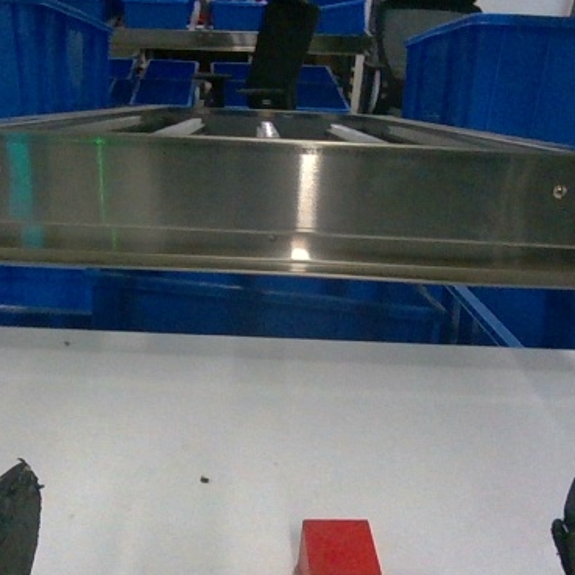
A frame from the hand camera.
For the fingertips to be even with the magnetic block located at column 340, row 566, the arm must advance 13.3 cm.
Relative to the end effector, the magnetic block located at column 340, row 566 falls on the right.
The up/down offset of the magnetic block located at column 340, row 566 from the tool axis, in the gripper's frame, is 17.3 cm down.
